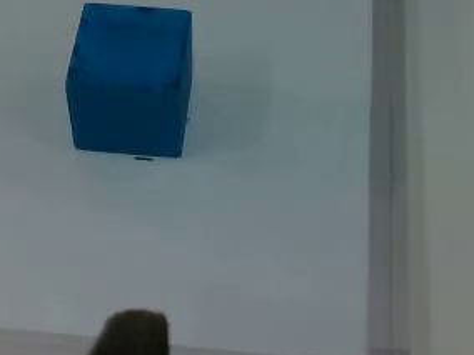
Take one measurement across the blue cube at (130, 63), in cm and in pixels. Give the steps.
Physical size ≈ 6.6 cm
Edges: (124, 153), (134, 6)
Apparent size = √((134 − 124)² + (153 − 6)²) = 147 px
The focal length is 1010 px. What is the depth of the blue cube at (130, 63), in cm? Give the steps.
Distance from the camera = focal length × physical size ÷ apparent size = 1010 × 6.6 ÷ 147 = 45.3 cm
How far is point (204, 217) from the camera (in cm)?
44.5
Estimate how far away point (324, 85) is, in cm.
49.3
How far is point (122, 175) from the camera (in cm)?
45.9
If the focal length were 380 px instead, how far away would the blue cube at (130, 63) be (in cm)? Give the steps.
Distance from the camera = focal length × physical size ÷ apparent size = 380 × 6.6 ÷ 147 = 17.1 cm
